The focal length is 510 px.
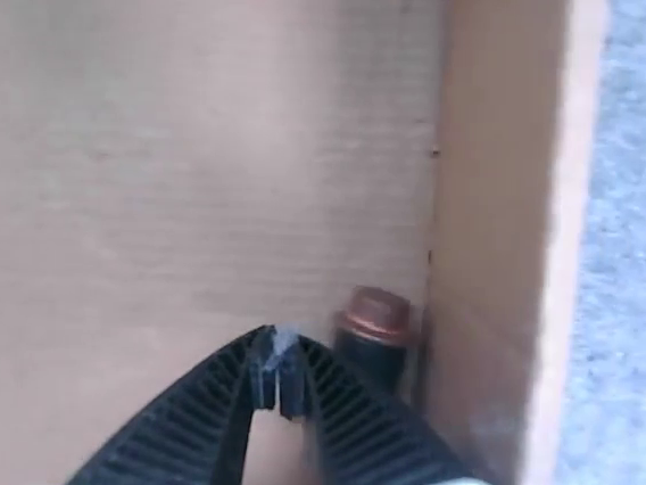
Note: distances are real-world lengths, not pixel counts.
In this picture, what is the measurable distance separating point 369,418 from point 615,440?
0.097 m

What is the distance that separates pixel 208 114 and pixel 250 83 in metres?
0.016

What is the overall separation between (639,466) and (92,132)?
7.64 inches

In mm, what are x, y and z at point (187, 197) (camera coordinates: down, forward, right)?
(-14, 161, -42)

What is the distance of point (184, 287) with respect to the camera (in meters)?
0.163

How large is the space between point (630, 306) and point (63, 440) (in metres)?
0.183

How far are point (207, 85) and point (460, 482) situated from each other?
128 millimetres

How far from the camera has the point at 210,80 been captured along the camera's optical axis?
0.158 meters

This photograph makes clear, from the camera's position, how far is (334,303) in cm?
16.0

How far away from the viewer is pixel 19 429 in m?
0.172

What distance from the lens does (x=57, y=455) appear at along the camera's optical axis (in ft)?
0.564

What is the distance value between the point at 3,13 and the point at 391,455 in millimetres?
169

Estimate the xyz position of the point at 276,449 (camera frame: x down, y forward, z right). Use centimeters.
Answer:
(6.4, 15.9, -1.4)

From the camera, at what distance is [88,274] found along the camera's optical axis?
16.5 centimetres

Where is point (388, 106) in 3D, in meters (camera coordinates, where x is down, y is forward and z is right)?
(-0.041, 0.154, 0.020)

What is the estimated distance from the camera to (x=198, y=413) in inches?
3.85

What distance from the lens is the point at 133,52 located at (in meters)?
0.159

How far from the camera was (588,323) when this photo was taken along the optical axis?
5.81 inches
